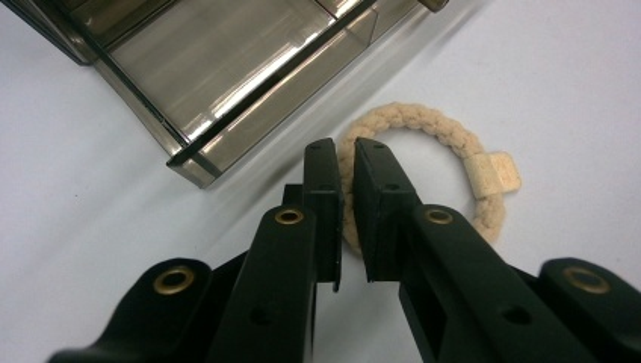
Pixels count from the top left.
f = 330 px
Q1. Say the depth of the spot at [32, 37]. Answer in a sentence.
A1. I'd say 12.7 cm.

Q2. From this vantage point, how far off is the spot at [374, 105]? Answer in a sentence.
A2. It's 12.1 cm away.

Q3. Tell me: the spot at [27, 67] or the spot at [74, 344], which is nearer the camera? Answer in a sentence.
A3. The spot at [74, 344] is the nearer one.

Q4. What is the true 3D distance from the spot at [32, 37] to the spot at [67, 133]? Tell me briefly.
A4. ~4.5 cm

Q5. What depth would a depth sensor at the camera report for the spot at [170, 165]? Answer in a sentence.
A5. The camera is 8.3 cm from the spot at [170, 165].

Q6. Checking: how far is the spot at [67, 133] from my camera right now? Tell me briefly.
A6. Roughly 11.8 cm.

